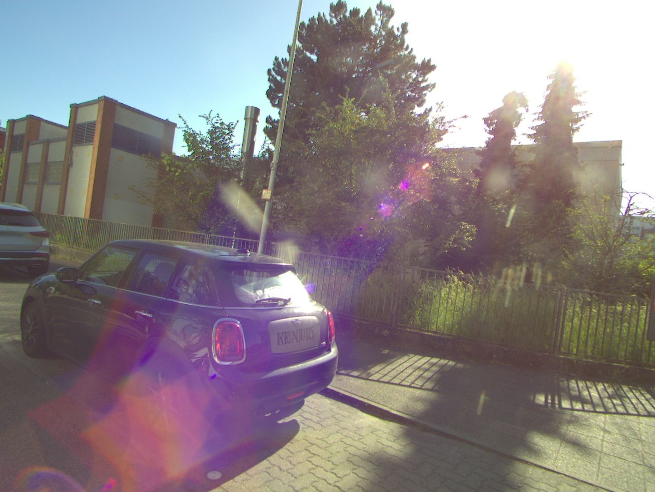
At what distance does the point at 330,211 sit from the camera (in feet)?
35.1

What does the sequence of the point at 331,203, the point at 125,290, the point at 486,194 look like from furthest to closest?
the point at 486,194 → the point at 331,203 → the point at 125,290

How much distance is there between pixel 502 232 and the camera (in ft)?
47.8

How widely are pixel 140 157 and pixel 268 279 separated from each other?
1706 centimetres

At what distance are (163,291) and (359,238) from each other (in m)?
6.49

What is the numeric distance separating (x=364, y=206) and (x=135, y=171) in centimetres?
1245

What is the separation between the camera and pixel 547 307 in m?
7.85

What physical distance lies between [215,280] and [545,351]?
558 cm

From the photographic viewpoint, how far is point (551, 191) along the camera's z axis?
16317 millimetres

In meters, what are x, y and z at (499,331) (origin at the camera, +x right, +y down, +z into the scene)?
(3.08, 1.47, 7.15)

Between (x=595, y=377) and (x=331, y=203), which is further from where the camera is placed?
(x=331, y=203)

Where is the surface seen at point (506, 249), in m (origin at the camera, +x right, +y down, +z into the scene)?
(6.42, 0.13, 14.39)

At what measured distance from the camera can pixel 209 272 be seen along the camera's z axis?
3265 millimetres

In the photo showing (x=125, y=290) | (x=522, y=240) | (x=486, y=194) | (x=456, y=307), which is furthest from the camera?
(x=486, y=194)

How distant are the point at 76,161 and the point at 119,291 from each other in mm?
17652

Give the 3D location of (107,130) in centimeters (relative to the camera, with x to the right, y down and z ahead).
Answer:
(-912, -460, 1706)

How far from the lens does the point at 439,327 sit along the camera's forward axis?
7066 mm

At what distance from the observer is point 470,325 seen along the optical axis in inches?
276

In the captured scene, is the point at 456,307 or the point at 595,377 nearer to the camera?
the point at 595,377

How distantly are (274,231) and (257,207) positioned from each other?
71.3 inches

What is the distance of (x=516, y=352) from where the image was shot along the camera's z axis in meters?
6.33

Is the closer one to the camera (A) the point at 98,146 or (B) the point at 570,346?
(B) the point at 570,346

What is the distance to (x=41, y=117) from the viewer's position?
22185 mm
